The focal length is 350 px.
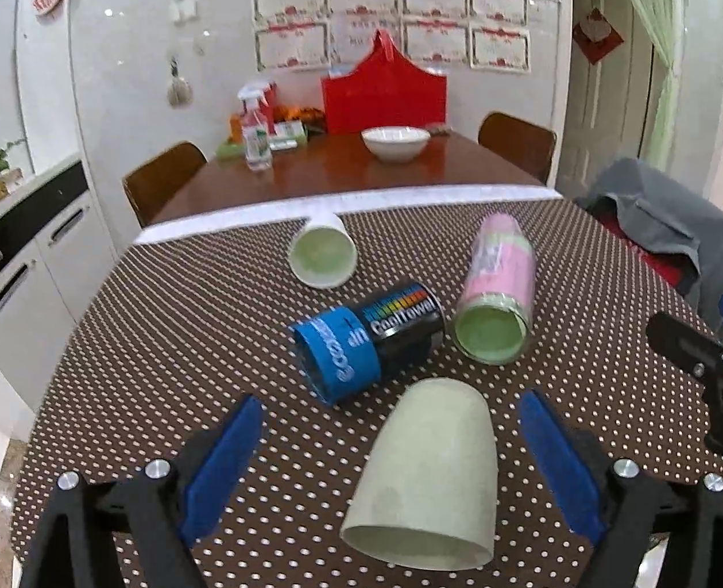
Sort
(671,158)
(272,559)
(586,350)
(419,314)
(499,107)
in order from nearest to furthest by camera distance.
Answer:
1. (272,559)
2. (419,314)
3. (586,350)
4. (499,107)
5. (671,158)

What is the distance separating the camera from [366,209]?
1.878ft

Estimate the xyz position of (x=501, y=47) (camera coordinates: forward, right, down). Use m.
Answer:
(1.107, 0.549, -1.015)

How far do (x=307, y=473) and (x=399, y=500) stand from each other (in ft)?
0.36

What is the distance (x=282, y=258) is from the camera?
46.5cm

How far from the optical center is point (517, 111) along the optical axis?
128.3cm

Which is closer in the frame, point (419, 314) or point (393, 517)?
point (393, 517)

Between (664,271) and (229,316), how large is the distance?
2.607 ft

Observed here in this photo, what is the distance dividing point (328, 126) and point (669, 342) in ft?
3.88

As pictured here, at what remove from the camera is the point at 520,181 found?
68.4cm

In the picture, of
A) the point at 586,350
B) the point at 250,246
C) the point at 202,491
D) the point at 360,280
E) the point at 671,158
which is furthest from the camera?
the point at 671,158

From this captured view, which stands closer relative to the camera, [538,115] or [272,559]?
[272,559]

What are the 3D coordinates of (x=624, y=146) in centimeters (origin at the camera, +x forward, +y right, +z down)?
(163.7, 164.3, -95.6)

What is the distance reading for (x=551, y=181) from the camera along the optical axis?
151.6 centimetres

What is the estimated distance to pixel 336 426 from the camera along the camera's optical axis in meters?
0.26

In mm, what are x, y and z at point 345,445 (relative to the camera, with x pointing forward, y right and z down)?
(245, -13, 112)

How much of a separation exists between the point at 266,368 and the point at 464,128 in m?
1.36

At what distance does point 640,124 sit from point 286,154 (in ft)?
6.80

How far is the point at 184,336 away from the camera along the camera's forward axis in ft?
1.14

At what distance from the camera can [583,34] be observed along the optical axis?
150.6 centimetres

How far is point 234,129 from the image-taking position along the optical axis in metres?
1.11

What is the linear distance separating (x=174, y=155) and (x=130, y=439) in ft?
3.06

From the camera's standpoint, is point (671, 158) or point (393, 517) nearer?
point (393, 517)
